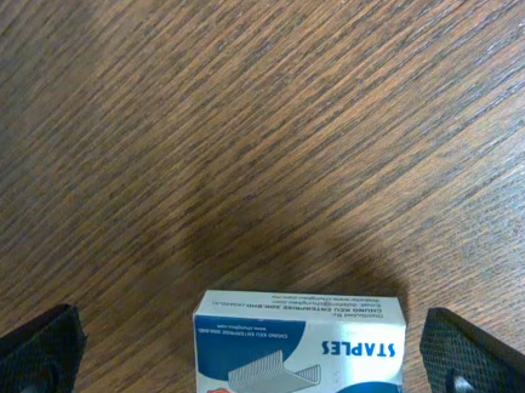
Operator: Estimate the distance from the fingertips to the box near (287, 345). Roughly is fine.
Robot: 1 centimeter
